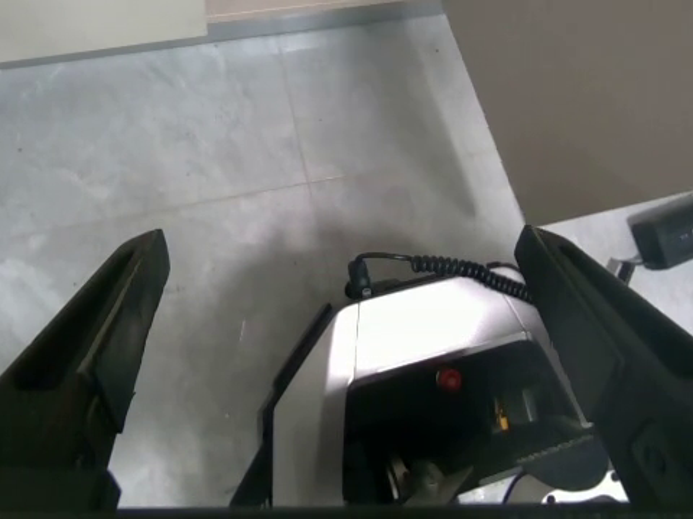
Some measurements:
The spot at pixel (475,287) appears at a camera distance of 23.4 in.
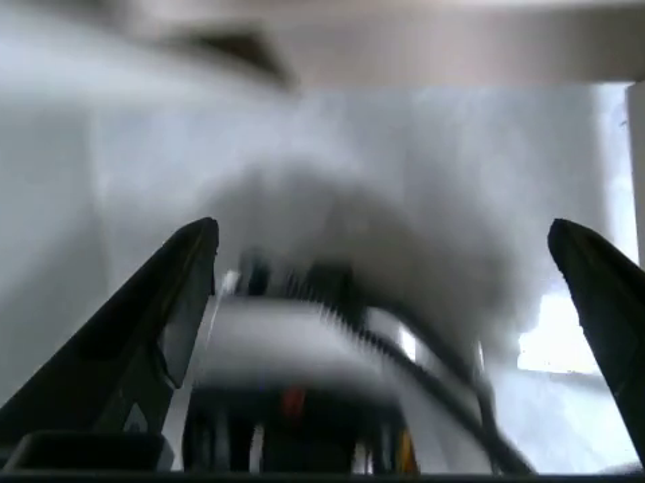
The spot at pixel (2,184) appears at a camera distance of 26.5 in.
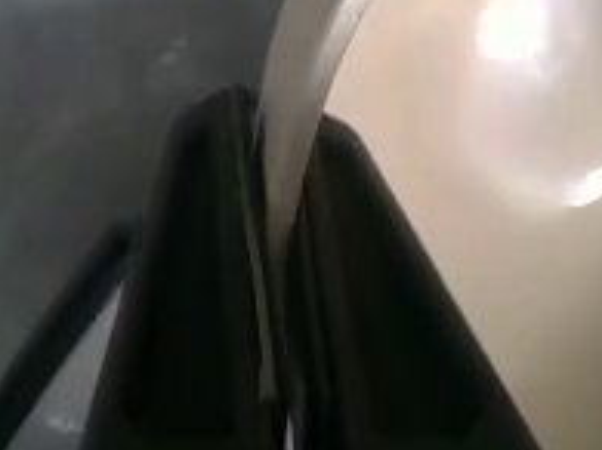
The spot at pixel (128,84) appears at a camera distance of 25.4 in.
